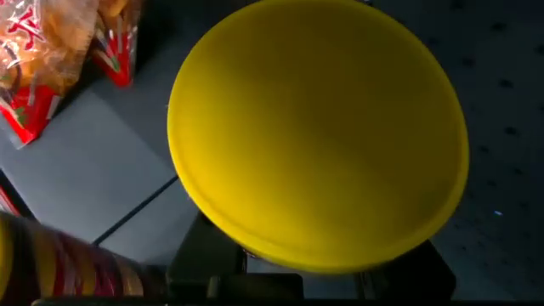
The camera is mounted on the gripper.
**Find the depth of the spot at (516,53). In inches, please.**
6.8in.

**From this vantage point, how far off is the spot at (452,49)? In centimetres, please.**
19.4cm.

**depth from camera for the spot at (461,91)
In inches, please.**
8.2in.

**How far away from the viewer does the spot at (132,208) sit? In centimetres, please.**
31.2cm.

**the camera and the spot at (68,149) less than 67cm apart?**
Yes.

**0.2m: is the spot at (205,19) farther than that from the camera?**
Yes.

